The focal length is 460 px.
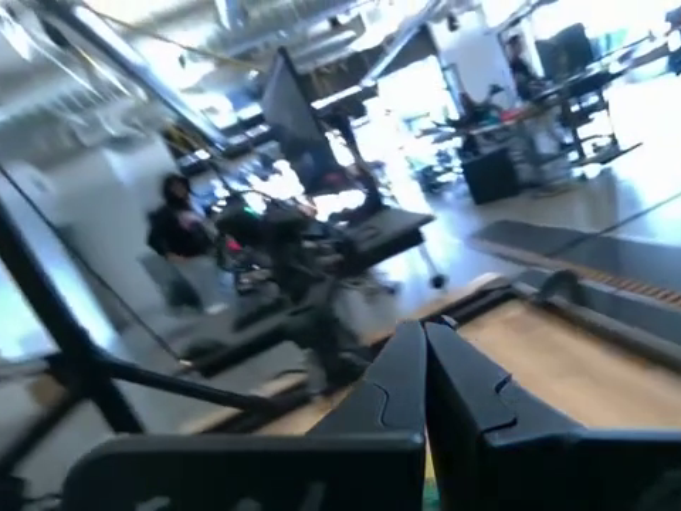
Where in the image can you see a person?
[185, 226]

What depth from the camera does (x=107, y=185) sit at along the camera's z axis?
4.870 meters

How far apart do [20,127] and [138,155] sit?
99.4cm

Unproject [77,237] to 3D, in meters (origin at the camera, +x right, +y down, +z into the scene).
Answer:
(-2.614, -0.177, 4.806)

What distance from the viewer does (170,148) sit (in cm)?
502.8

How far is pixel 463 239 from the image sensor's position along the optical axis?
4333 millimetres

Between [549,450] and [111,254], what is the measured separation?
5.406 m

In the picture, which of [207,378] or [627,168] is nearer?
[207,378]

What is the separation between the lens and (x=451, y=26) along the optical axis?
5.304m

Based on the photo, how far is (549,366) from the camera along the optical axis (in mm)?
616

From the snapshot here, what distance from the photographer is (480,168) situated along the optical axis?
5100mm

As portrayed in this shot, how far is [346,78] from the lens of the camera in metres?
5.633

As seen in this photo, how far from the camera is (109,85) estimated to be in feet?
15.140

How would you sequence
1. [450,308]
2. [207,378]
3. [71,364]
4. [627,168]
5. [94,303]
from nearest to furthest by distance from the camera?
1. [71,364]
2. [450,308]
3. [207,378]
4. [627,168]
5. [94,303]

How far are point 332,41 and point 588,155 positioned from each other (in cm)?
322.0

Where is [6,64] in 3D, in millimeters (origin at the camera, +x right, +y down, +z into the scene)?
(-2787, -1602, 4089)

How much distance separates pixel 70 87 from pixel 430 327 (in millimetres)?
5295
